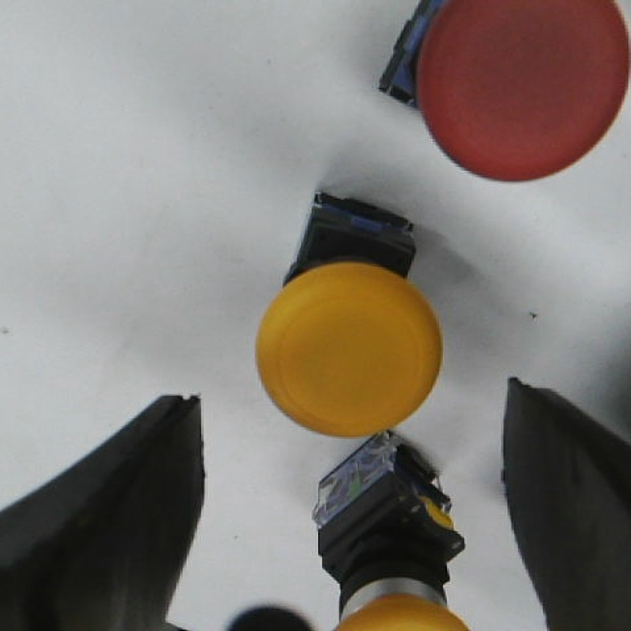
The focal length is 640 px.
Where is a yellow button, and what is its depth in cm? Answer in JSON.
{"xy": [349, 335], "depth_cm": 12.8}
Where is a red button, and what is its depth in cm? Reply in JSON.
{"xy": [525, 78], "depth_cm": 11.5}
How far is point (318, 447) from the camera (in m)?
0.224
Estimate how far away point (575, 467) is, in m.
0.094
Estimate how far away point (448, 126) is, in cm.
11.8
